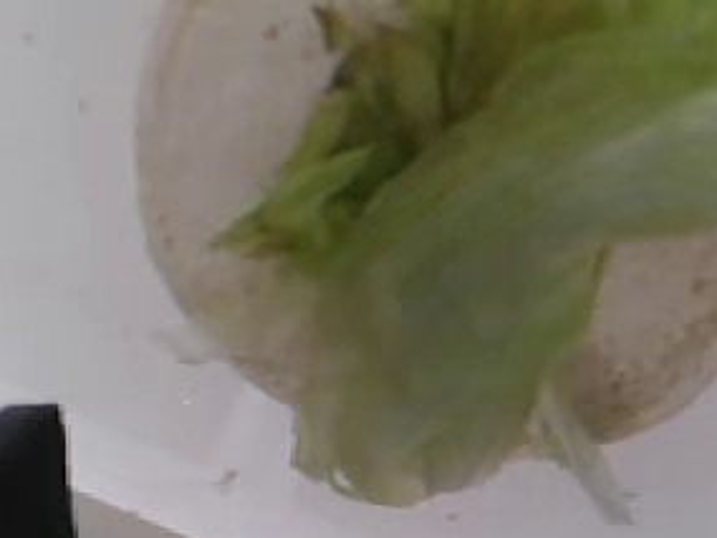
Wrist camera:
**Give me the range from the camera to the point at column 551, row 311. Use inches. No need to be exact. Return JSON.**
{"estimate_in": 6}

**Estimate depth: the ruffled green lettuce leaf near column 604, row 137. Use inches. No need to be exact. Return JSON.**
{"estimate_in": 5}

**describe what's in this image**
A blurry close-up of wilted-looking green leaves, probably lettuce, over a round beige surface with brown specks, on a white background with a dark object at the lower left edge.

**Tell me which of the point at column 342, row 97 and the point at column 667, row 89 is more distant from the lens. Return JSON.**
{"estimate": "point at column 342, row 97"}

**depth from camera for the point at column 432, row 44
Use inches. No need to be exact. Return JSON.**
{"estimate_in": 6}

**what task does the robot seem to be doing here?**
Apparently handling leafy greens

